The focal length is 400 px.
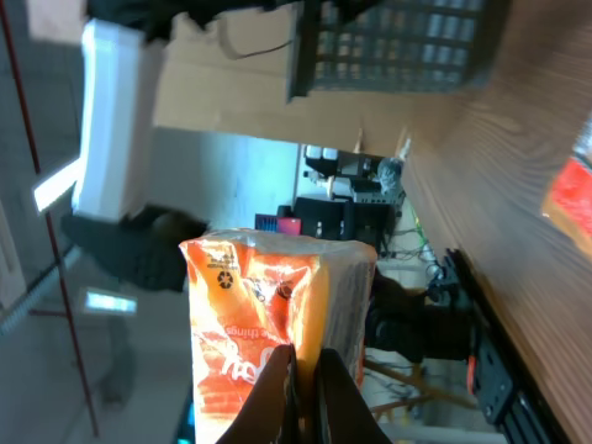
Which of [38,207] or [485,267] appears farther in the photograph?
[38,207]

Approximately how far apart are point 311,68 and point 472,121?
25.3 cm

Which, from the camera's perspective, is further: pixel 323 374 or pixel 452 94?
pixel 452 94

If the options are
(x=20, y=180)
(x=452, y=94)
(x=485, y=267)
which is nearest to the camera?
(x=485, y=267)

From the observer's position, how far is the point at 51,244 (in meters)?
3.142

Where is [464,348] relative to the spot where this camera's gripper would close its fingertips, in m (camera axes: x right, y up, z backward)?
(0.192, -0.113, -0.362)

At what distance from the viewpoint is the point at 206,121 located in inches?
34.02

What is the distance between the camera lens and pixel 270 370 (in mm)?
79

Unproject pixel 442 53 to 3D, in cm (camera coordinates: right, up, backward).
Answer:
(19.5, 22.4, -52.1)

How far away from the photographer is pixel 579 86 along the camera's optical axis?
1.174 ft

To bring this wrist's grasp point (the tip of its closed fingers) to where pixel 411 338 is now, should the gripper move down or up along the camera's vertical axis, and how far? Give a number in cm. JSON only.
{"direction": "down", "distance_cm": 9.7}

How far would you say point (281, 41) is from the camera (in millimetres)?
789

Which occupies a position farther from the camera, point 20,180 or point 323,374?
point 20,180

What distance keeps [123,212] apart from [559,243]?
1.378 feet

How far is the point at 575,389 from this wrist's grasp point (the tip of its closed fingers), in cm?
33.6

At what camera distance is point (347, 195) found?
119.70 inches

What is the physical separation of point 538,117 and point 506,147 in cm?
6.2

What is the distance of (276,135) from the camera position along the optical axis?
2.906ft

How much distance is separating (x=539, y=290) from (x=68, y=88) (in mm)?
3428

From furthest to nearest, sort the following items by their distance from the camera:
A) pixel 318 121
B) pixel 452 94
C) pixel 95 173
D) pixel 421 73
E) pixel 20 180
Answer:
pixel 20 180
pixel 318 121
pixel 452 94
pixel 421 73
pixel 95 173

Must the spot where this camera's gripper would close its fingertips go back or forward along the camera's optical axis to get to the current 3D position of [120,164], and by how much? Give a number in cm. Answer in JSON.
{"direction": "forward", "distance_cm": 29.4}

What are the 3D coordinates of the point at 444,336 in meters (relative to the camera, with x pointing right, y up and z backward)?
(0.172, -0.132, -0.454)

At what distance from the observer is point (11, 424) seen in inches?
113.74

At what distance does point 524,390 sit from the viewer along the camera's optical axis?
0.371 metres

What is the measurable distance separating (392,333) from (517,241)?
170 mm

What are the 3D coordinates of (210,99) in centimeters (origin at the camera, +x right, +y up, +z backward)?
(-17.8, 25.6, -84.0)

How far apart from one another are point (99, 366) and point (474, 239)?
398.6 centimetres
